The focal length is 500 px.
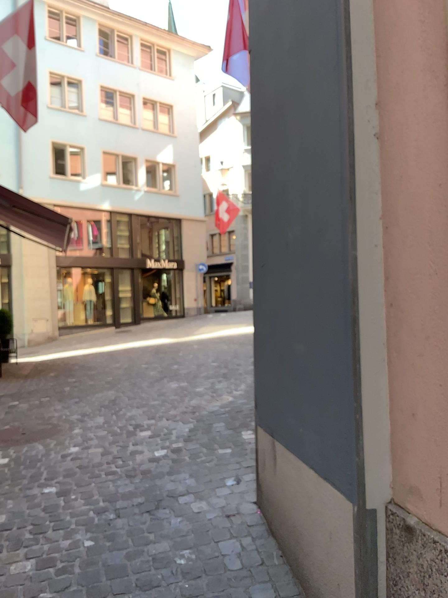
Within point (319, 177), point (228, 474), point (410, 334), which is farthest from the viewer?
point (228, 474)

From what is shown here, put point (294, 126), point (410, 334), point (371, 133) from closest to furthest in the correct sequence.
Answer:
point (410, 334) < point (371, 133) < point (294, 126)

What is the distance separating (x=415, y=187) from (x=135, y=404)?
4.00 metres

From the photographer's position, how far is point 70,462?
3418mm

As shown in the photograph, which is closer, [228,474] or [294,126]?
[294,126]

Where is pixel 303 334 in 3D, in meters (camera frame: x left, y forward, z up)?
(-0.30, 1.92, -0.14)

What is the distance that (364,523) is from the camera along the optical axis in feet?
5.06

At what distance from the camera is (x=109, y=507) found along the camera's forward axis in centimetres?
270

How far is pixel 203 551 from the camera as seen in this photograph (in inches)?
88.7

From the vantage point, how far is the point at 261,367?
96.7 inches

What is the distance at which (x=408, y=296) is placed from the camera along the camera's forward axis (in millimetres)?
1431

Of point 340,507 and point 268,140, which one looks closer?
point 340,507

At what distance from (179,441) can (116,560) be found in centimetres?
146

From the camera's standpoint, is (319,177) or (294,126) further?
(294,126)

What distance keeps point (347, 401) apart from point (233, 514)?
50.1 inches

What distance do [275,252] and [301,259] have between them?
31 cm

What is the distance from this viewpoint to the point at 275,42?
6.99 feet

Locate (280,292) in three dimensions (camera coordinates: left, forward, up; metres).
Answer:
(-0.24, 2.18, 0.02)

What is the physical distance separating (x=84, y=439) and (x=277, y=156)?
277cm

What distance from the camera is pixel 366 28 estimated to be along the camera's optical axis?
5.12ft

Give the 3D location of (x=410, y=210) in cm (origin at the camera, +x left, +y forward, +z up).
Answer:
(-52, 141, 24)

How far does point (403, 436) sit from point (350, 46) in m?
1.20

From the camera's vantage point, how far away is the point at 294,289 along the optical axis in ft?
6.57
